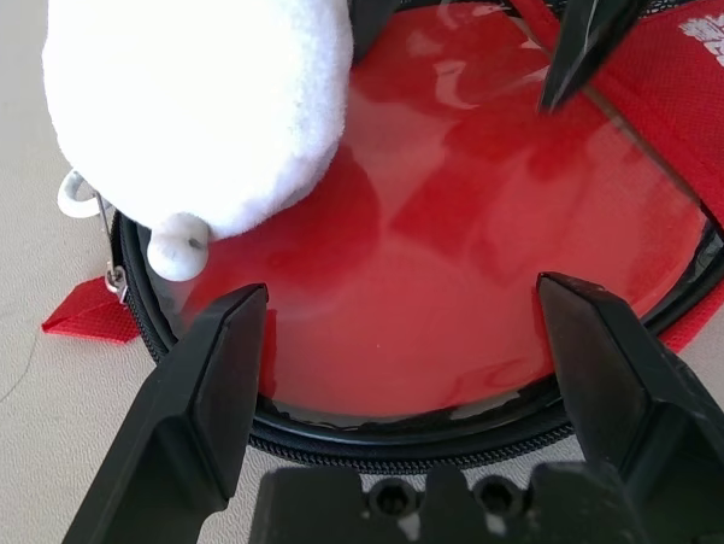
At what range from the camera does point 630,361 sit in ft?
0.256

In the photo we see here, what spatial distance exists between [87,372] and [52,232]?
56 millimetres

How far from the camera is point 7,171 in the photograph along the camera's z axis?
0.177 metres

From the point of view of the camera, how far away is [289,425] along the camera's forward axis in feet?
0.379

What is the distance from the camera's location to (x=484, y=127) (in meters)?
0.152

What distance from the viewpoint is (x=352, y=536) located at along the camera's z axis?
5.5cm

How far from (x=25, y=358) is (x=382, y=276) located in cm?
10.8

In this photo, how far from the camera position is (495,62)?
16.4cm

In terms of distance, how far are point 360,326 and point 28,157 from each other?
14.7 cm

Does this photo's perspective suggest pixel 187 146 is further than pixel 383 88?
No

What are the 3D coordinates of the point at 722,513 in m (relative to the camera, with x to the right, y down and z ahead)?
(0.048, 0.032, 0.062)

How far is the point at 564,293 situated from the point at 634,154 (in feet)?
0.203

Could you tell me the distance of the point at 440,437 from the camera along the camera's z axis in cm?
11.0

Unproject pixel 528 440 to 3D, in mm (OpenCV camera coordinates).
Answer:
(38, 39, 109)

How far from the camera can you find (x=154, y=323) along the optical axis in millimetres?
129

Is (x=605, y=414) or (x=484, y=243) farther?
(x=484, y=243)

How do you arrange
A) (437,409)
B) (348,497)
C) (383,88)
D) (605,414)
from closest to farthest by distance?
(348,497) < (605,414) < (437,409) < (383,88)

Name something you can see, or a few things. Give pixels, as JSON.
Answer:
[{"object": "zip", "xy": [345, 460]}]
